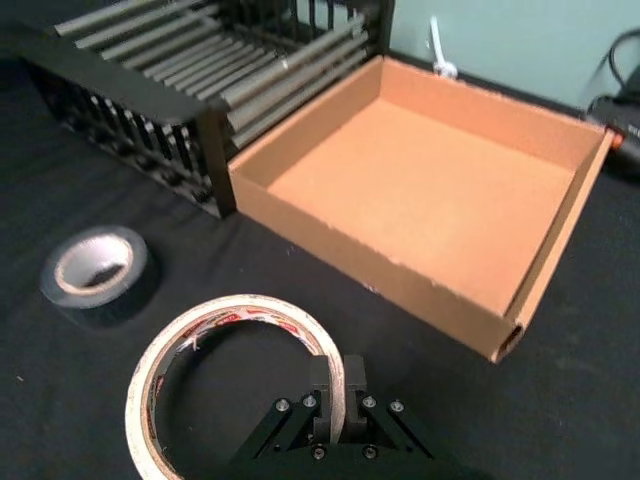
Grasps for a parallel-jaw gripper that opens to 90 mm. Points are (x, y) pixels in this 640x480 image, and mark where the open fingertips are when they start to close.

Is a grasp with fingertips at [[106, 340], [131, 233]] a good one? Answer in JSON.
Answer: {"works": false, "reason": "blocked"}

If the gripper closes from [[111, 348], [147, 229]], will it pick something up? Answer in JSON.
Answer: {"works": false, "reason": "blocked"}

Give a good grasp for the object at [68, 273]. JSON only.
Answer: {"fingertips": [[63, 335], [155, 242]]}

